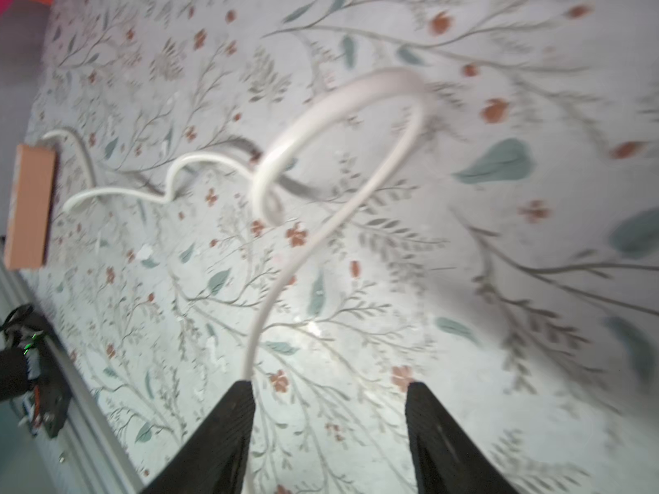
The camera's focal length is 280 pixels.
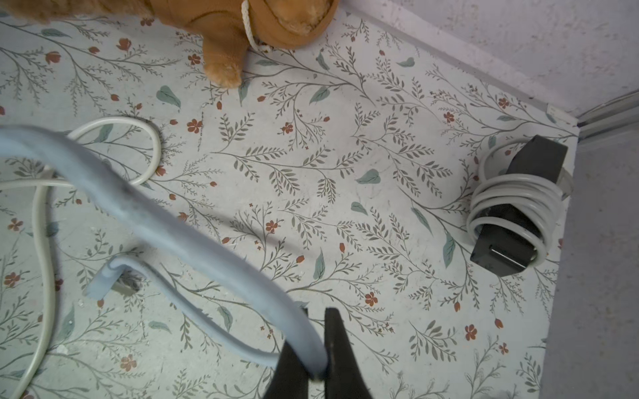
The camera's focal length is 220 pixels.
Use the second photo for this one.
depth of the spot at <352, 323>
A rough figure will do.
25 cm

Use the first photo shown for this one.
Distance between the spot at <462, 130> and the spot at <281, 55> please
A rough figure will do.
14 cm

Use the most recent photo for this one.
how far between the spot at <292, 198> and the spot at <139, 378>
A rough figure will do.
23 cm

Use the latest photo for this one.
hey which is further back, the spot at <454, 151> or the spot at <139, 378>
the spot at <454, 151>

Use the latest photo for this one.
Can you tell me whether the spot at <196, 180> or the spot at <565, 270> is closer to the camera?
the spot at <196, 180>

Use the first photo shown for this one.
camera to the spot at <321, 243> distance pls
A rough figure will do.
18 cm

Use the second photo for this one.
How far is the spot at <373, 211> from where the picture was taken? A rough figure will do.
28 cm

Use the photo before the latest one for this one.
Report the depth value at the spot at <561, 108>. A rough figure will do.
12 cm

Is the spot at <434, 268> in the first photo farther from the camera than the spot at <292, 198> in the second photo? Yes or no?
no

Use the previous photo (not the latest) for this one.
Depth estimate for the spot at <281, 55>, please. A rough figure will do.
20 cm

